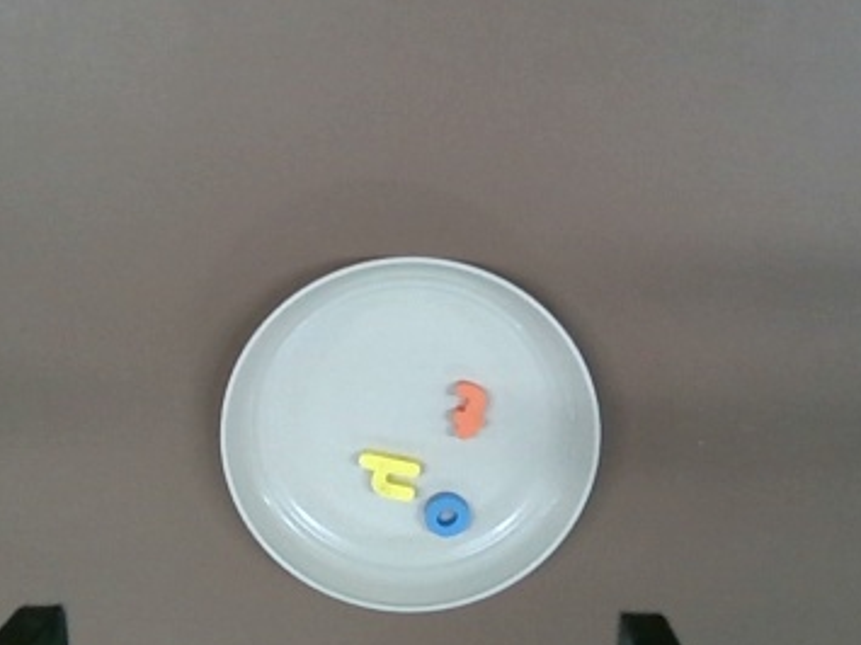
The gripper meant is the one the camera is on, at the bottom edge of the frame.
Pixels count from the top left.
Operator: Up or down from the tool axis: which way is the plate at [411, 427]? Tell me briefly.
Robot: Move down.
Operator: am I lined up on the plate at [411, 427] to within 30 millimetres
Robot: no
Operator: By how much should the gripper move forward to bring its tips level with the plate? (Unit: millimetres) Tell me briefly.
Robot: 342 millimetres ahead.
